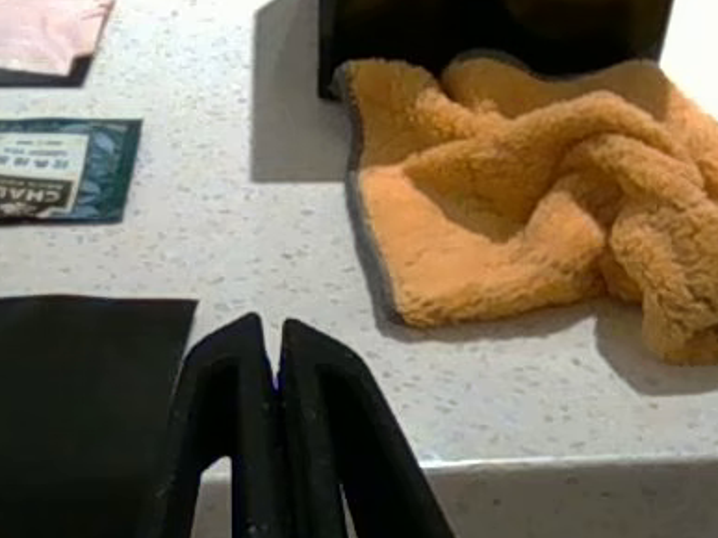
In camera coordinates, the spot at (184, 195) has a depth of 44 cm.
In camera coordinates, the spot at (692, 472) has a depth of 34 cm.
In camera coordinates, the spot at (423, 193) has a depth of 43 cm.
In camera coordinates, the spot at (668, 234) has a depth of 36 cm.
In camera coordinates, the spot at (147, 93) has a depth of 50 cm.
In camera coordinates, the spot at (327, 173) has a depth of 45 cm.
